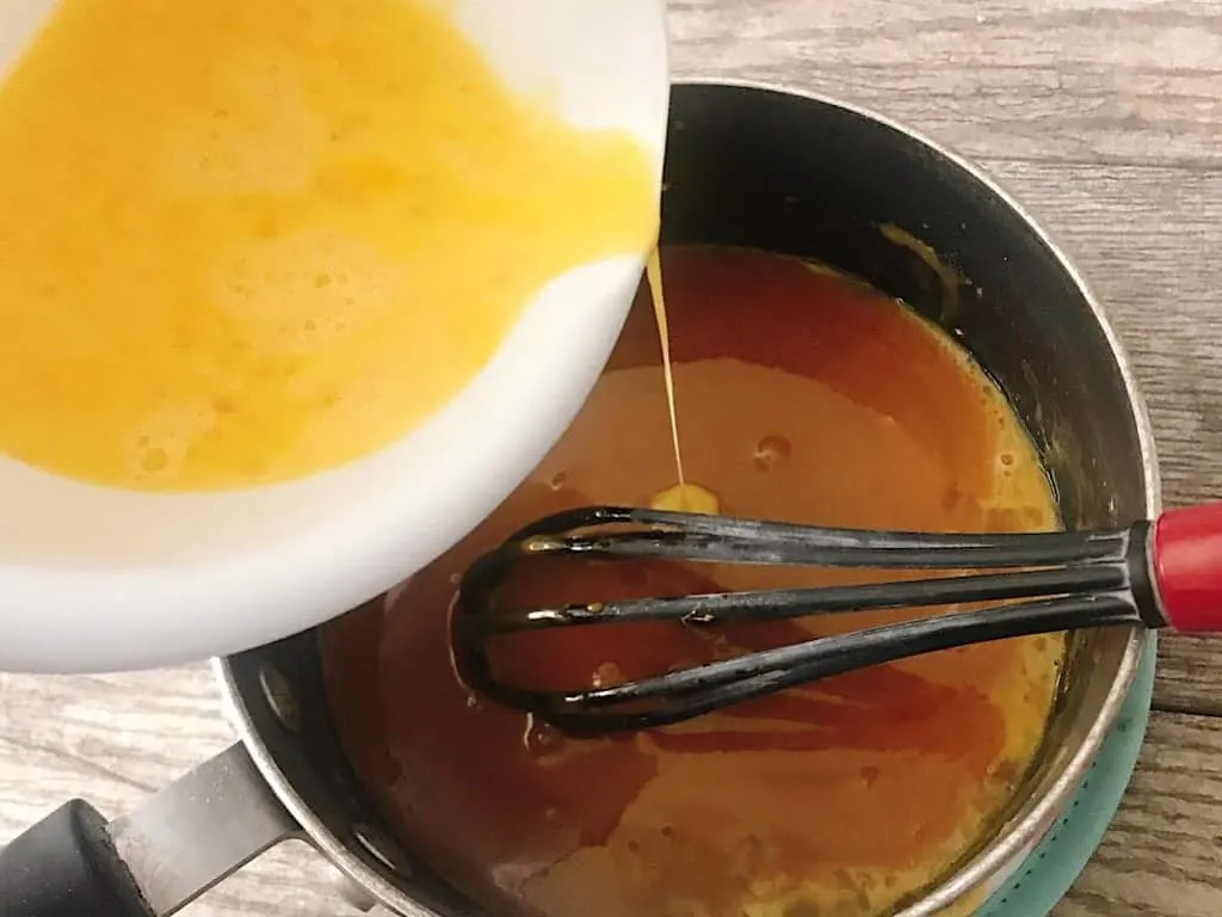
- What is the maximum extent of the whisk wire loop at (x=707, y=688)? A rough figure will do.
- 12 cm.
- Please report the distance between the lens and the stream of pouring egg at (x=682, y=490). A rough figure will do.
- 44 cm.
